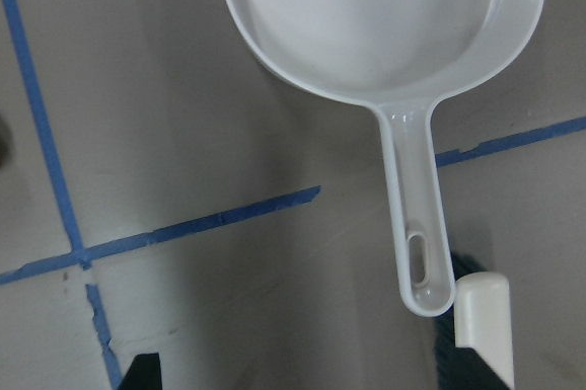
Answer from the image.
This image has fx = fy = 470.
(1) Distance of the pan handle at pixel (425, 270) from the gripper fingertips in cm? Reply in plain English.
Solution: The gap is 15.2 centimeters.
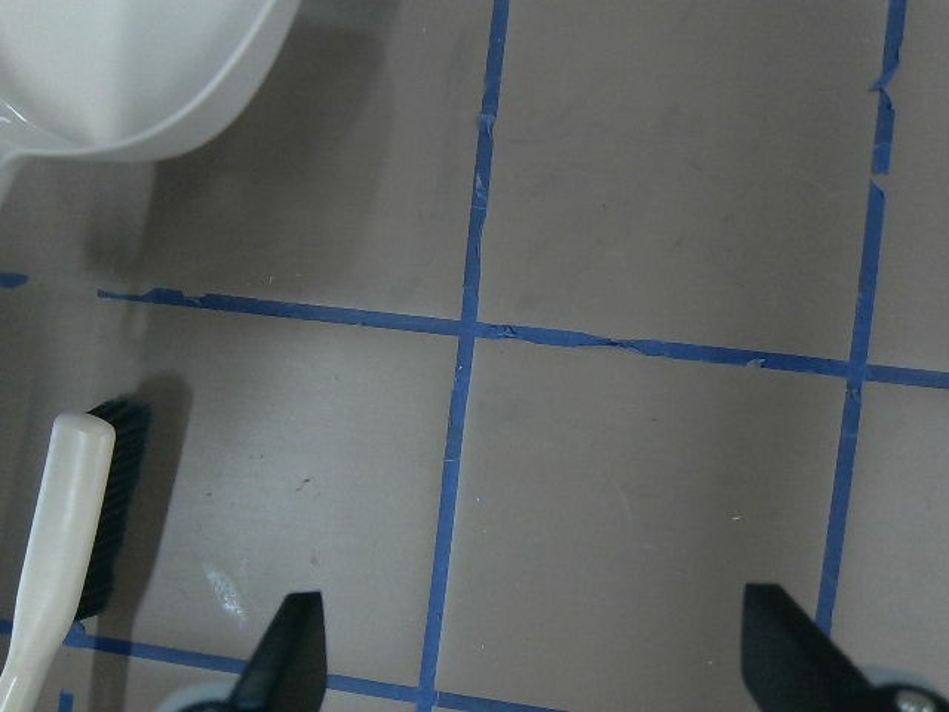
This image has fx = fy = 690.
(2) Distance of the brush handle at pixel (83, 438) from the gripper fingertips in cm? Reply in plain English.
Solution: The gap is 34.8 centimeters.
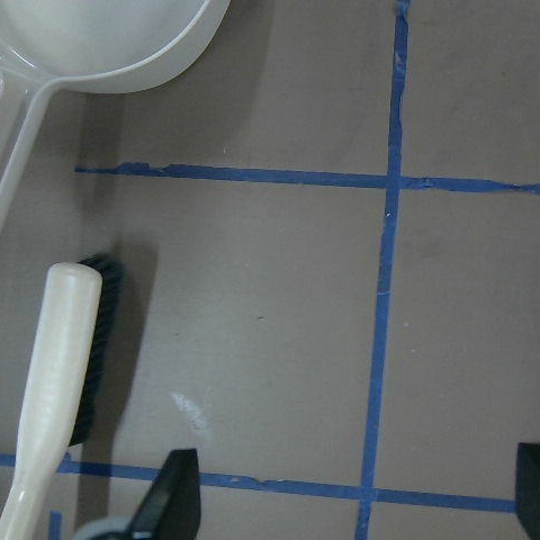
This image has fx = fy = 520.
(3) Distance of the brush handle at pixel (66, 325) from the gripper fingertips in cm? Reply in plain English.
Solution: The gap is 27.1 centimeters.
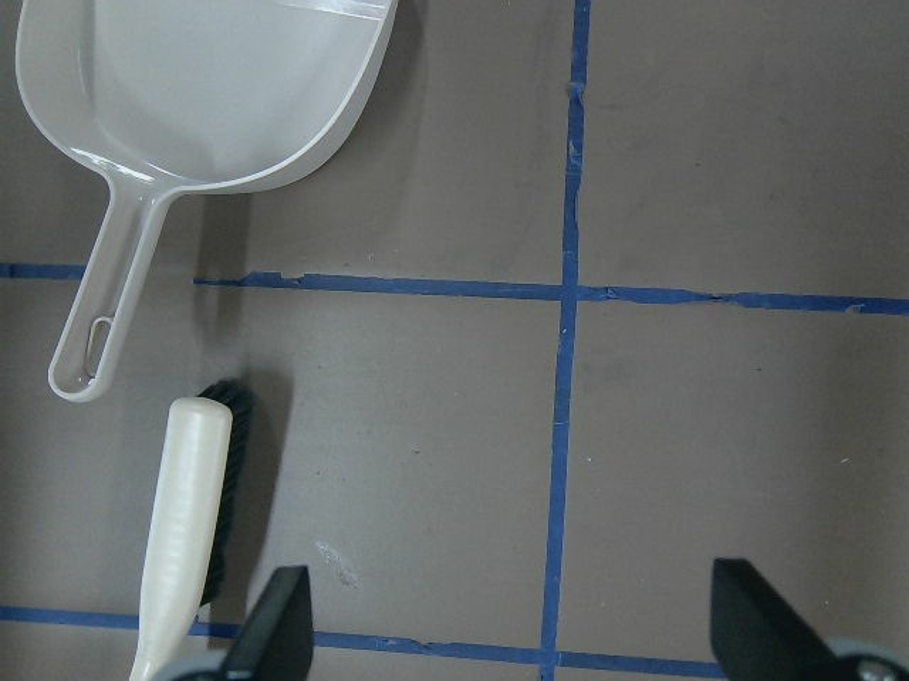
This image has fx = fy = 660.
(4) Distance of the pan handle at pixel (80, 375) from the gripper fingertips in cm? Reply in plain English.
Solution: The gap is 30.1 centimeters.
